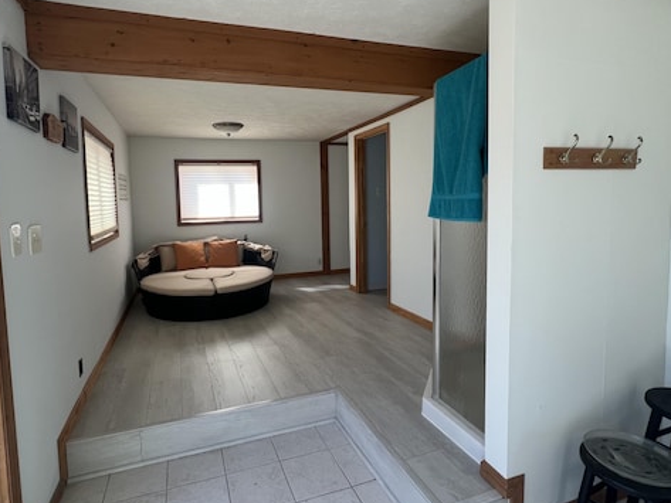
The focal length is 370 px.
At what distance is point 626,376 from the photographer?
1927mm

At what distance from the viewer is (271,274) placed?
15.0 feet

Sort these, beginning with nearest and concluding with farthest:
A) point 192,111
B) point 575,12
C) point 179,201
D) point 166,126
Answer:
point 575,12 < point 192,111 < point 166,126 < point 179,201

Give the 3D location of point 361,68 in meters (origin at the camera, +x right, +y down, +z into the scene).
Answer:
(0.15, -1.19, 2.33)

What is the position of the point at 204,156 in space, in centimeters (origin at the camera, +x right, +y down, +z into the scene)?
(-203, -148, 537)

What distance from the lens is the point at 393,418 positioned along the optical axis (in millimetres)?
2238

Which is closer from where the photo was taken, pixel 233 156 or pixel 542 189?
pixel 542 189

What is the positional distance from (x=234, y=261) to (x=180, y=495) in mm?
3460

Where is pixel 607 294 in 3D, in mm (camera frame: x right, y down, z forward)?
(1198, 178, 1807)

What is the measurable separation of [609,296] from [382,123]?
10.2ft

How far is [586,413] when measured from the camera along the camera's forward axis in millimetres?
1845

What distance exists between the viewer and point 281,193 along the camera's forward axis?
5.92 meters

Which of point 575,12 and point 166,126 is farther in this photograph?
point 166,126

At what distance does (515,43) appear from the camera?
4.73 feet

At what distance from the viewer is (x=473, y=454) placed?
1941 mm

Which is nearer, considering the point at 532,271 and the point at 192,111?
the point at 532,271

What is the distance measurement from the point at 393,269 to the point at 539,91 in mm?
2936

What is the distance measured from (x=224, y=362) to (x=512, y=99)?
8.62 feet

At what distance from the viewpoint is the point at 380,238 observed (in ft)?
17.7

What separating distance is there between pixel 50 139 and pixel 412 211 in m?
3.14

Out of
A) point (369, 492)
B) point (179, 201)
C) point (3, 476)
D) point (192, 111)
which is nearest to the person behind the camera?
point (3, 476)

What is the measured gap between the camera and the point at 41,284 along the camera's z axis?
169cm

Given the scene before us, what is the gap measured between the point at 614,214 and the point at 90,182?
11.0ft
